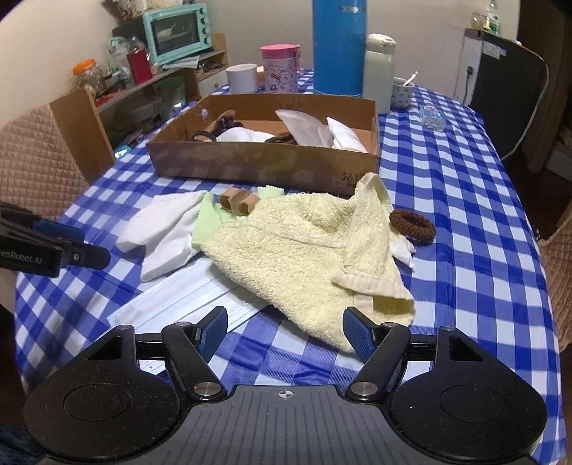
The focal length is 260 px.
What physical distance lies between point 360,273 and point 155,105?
1308mm

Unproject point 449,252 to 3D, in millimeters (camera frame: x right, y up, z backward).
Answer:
(190, -6, -268)

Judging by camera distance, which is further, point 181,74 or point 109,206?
point 181,74

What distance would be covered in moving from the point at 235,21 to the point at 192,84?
1.453 ft

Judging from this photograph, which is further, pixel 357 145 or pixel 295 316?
pixel 357 145

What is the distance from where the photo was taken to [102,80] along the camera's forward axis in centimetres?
76.2

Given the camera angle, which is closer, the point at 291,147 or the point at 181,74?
the point at 291,147

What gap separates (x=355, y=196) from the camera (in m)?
0.265

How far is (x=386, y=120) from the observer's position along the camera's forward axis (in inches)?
19.66

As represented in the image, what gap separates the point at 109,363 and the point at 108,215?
37.4 centimetres

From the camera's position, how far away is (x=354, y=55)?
46.3 centimetres

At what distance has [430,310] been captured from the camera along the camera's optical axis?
22.7cm

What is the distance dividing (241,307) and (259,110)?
406 mm

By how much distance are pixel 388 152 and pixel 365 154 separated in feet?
0.528

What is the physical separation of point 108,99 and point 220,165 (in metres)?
0.800

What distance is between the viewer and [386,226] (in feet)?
0.835

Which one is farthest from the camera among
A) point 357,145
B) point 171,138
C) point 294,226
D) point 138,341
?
point 171,138

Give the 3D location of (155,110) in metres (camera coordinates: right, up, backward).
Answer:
(-0.641, 0.677, -1.082)

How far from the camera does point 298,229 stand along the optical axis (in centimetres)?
26.2

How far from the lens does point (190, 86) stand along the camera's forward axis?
1.096 m

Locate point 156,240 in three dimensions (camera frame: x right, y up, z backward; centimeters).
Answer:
(-15.1, 0.9, -28.6)

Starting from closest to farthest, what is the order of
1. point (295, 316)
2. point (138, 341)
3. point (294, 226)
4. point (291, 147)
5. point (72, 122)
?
point (138, 341) → point (295, 316) → point (294, 226) → point (291, 147) → point (72, 122)

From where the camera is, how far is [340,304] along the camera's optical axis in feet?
0.718
